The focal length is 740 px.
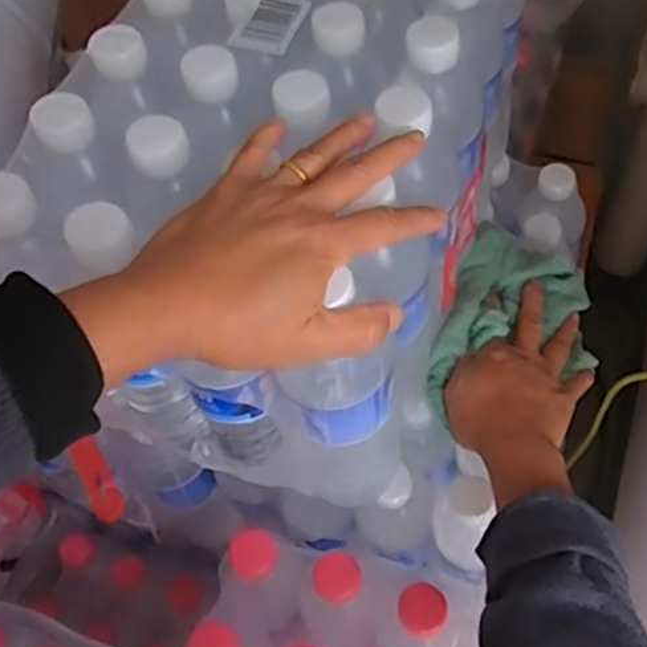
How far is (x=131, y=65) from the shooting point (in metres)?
0.443

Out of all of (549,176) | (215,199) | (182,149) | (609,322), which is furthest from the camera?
(609,322)

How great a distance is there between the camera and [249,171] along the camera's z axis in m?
0.351

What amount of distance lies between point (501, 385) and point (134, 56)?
310 mm

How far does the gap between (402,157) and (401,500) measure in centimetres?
25.1

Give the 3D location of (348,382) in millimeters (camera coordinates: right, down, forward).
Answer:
(12, 29, 363)

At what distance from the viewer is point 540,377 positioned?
509 mm

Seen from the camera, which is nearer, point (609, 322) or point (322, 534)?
point (322, 534)

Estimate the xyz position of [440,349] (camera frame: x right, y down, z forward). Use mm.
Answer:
(86, 19, 532)

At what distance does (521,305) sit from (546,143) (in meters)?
0.466

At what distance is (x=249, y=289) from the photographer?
0.309m

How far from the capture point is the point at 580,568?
1.193 feet

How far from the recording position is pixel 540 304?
556mm

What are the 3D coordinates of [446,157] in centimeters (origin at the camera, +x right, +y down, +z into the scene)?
(7.4, -10.0, 43.8)

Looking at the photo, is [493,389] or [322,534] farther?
[322,534]

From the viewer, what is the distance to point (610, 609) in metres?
0.350

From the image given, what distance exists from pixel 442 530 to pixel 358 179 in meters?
0.310

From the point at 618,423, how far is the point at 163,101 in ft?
3.950

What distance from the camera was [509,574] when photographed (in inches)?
15.41

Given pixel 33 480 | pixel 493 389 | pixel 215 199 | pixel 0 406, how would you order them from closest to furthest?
1. pixel 0 406
2. pixel 215 199
3. pixel 493 389
4. pixel 33 480

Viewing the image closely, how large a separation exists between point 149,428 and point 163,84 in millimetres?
248

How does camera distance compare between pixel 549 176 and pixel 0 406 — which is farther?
pixel 549 176

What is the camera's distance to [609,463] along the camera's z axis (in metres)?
1.407
